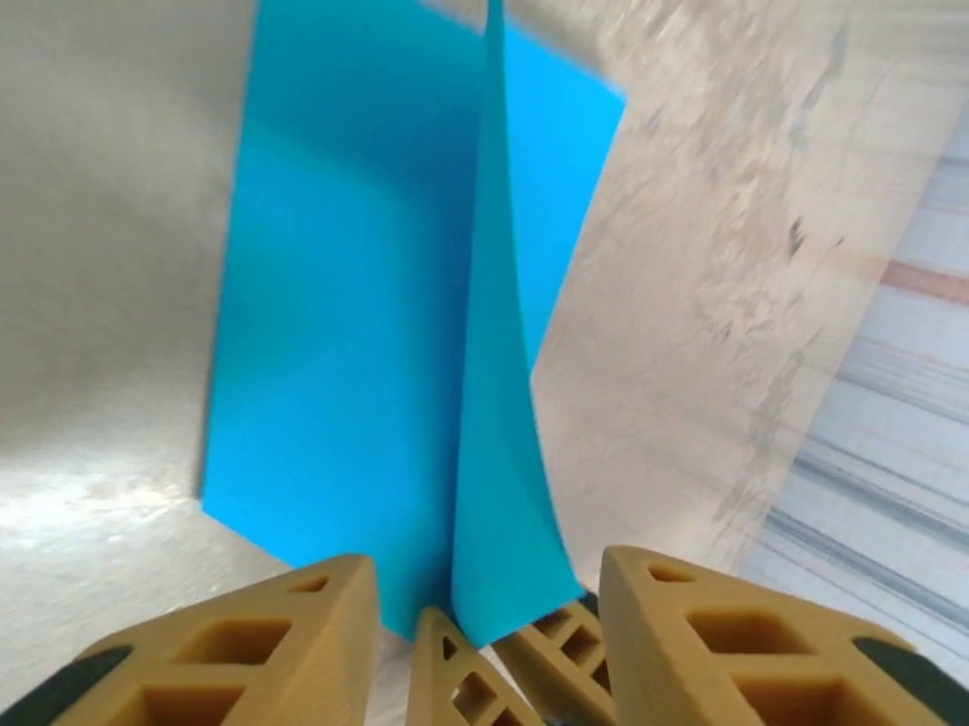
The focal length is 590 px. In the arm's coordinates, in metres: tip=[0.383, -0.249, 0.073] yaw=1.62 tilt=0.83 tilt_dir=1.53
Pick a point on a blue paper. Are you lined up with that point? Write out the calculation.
Blue paper: pixel (350, 303)
Spot straight below the gripper: (295, 430)
Error right in the picture ≈ 0.017 m
Error up in the picture ≈ 0.024 m
Picture right, in the arm's axes = (cos(yaw), sin(yaw)) = (cos(1.62), sin(1.62)) = (-0.049, 0.999)
Picture up, in the arm's axes = (-sin(yaw), cos(yaw)) = (-0.999, -0.049)
Move = error right × picture right + error up × picture up = 0.017 × (-0.049, 0.999) + 0.024 × (-0.999, -0.049) = (-0.025, 0.016) m
New position = tip + move = (0.383, -0.249) + (-0.025, 0.016) = (0.358, -0.233) m
Distance to move = √((-0.025)² + 0.016²) = 0.030 m
Lined up (within 0.02 m)? 0.030 ≥ 0.02, so no
